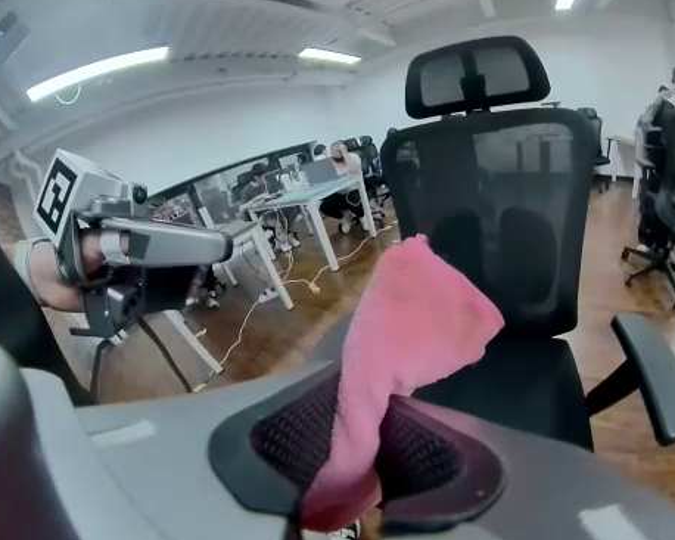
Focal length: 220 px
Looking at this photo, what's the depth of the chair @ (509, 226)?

approximately 353 millimetres

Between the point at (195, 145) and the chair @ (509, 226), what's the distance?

approximately 3498 millimetres

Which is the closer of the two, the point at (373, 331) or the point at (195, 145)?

the point at (373, 331)

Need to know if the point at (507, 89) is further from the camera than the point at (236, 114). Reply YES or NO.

NO

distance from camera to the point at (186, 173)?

approximately 2559 millimetres

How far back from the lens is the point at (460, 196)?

approximately 395 millimetres

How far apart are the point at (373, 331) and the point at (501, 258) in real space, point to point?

approximately 426 millimetres

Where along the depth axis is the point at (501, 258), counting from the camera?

approximately 377 millimetres

